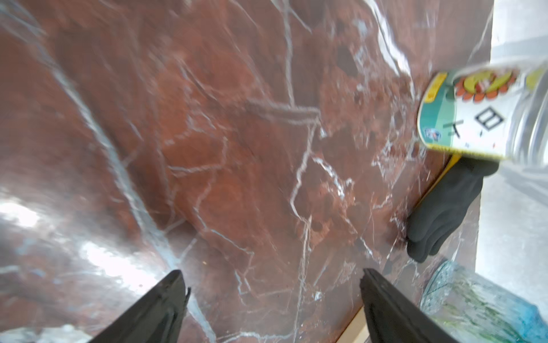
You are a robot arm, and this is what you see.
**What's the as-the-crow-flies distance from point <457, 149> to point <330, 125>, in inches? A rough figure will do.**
Just about 6 inches.

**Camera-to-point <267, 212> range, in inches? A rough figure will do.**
Approximately 6 inches.

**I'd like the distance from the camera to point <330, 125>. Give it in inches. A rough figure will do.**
Around 6 inches.

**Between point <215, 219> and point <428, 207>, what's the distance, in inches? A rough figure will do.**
About 10 inches apart.

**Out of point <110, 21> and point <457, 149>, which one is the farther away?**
Point <457, 149> is the more distant one.

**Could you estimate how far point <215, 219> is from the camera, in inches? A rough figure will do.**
It's roughly 5 inches from the lens.

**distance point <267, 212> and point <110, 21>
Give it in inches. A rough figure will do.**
The distance is about 5 inches.

